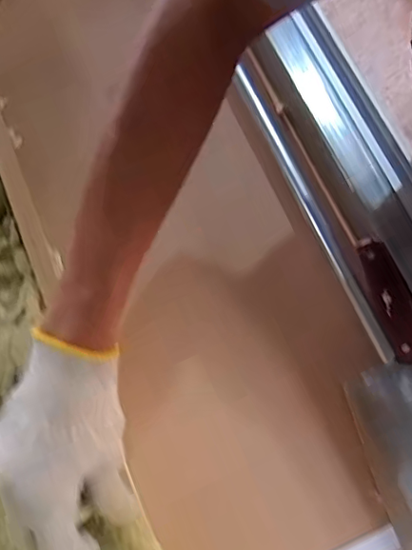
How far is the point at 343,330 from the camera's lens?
1.877 ft

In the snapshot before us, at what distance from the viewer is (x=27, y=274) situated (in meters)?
0.521

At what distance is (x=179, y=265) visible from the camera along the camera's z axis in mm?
547

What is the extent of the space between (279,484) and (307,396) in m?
0.091

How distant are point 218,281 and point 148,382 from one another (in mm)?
123

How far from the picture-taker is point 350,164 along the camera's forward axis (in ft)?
1.753

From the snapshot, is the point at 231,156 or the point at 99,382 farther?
the point at 231,156

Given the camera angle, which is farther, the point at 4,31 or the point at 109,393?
the point at 4,31

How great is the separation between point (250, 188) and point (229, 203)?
0.088ft

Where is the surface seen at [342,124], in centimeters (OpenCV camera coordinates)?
(13.4, -14.9, 52.2)

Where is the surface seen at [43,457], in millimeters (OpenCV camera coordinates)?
(-102, 114, 345)

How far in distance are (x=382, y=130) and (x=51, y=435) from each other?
411mm

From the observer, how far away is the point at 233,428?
55.4 centimetres

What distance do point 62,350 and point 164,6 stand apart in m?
0.232

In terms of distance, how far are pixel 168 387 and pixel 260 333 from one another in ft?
0.359

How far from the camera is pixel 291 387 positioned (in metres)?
0.562

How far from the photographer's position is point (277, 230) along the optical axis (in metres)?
0.571

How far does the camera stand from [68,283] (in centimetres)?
35.7

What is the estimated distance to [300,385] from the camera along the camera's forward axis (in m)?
0.563

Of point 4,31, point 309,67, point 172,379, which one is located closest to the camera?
point 309,67

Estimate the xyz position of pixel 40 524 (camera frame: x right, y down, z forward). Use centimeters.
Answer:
(-10.4, 15.7, 34.8)

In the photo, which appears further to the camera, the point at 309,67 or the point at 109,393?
the point at 309,67

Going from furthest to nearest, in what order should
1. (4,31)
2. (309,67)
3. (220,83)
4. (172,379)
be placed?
(4,31), (172,379), (309,67), (220,83)
